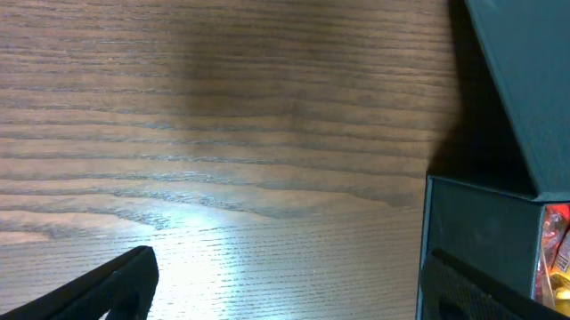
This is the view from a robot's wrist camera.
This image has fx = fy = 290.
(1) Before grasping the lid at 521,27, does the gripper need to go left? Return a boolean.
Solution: false
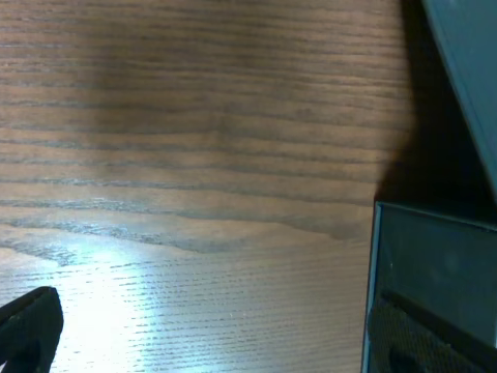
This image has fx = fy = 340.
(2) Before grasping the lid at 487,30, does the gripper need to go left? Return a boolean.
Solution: false
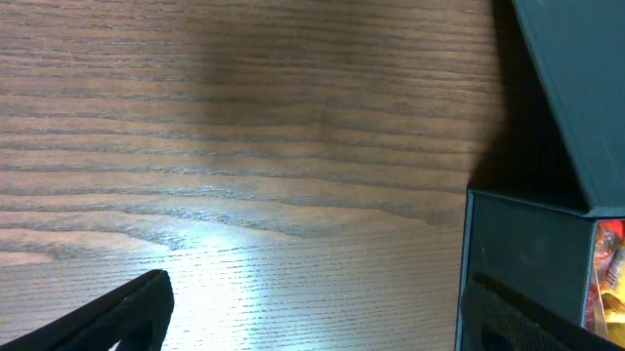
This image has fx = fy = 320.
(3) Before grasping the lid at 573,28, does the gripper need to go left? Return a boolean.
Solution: false
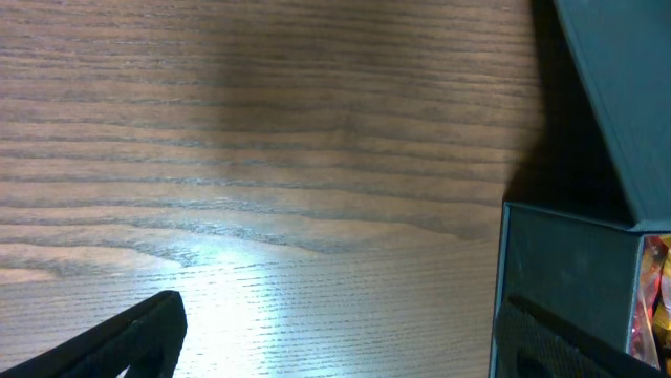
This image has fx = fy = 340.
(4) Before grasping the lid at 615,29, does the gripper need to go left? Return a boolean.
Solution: false
